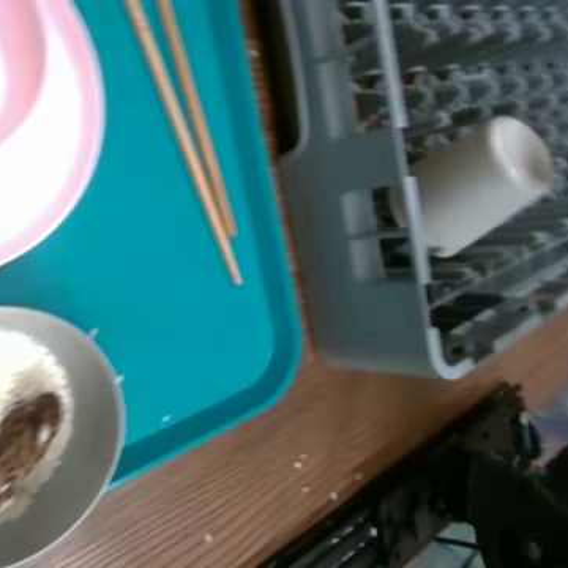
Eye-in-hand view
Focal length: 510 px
I need to move sideways to line up with the bowl at column 48, row 527, and the move is 8.7 cm left.
In the pointing direction, the distance still to close between the jaws and the bowl at column 48, row 527 is 10.2 cm.
